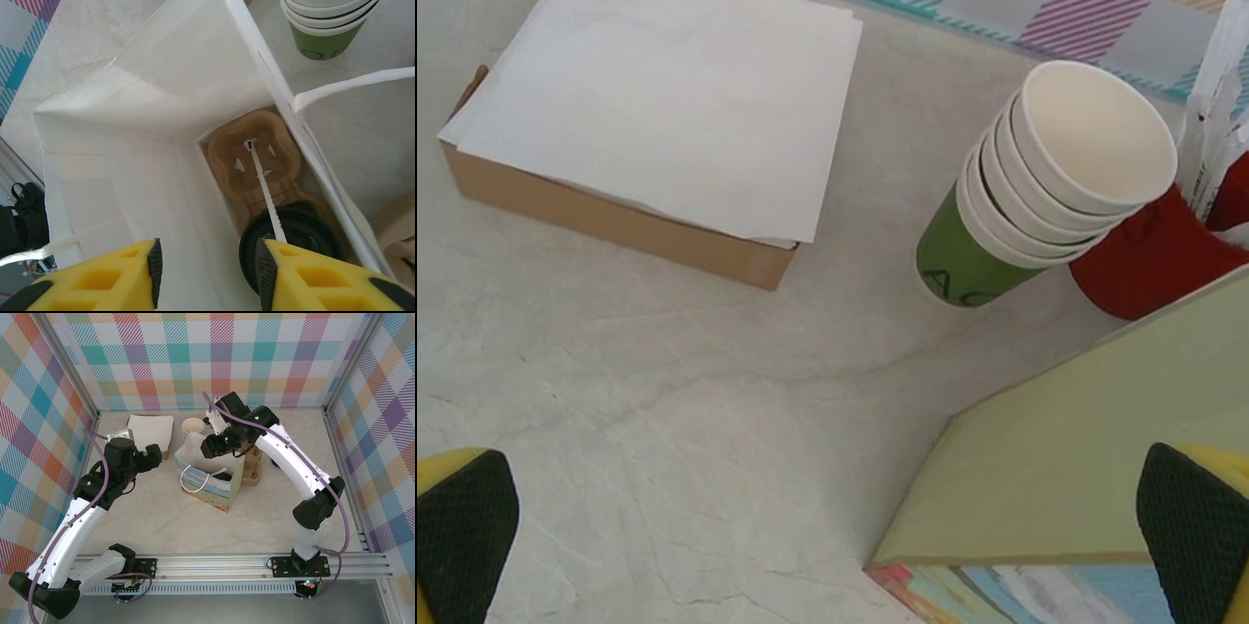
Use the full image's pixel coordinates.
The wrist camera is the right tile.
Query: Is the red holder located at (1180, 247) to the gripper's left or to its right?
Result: Right
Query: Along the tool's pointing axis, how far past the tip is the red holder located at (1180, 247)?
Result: Roughly 292mm
